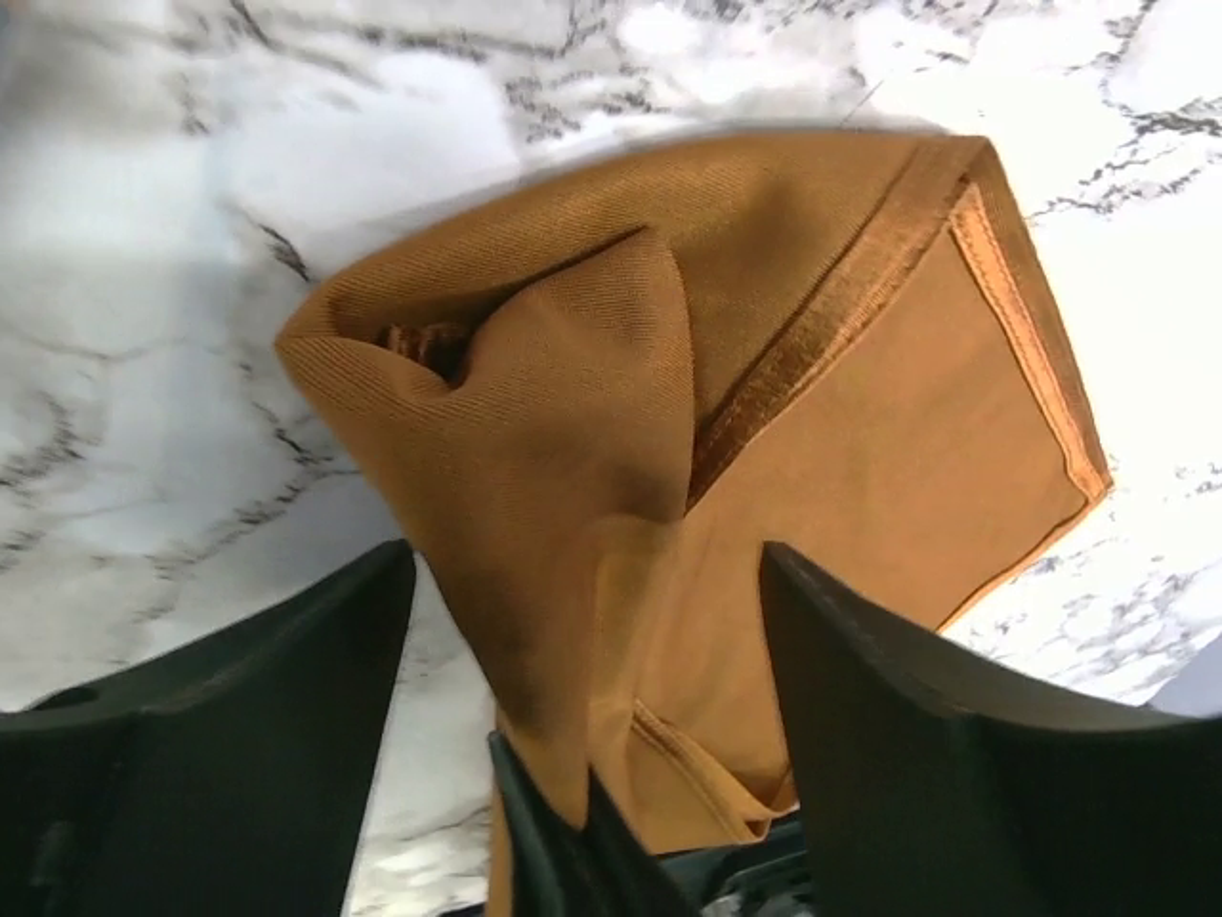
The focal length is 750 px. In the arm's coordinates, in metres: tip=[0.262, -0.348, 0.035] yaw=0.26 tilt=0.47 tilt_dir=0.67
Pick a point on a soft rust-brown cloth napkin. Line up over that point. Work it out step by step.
Soft rust-brown cloth napkin: pixel (673, 358)
Going straight down, the gripper lands at: (584, 561)
Offset right in the picture ≈ 0.020 m
Offset up in the picture ≈ 0.038 m
Picture right, in the arm's axes = (cos(yaw), sin(yaw)) = (cos(0.26), sin(0.26)) = (0.966, 0.257)
Picture up, in the arm's axes = (-sin(yaw), cos(yaw)) = (-0.257, 0.966)
Move = offset right × picture right + offset up × picture up = 0.020 × (0.966, 0.257) + 0.038 × (-0.257, 0.966) = (0.010, 0.042) m
New position = tip + move = (0.262, -0.348) + (0.010, 0.042) = (0.272, -0.306) m
Distance to move = √(0.010² + 0.042²) = 0.043 m
Lined up before the move (within 0.02 m)? 0.043 ≥ 0.02, so no
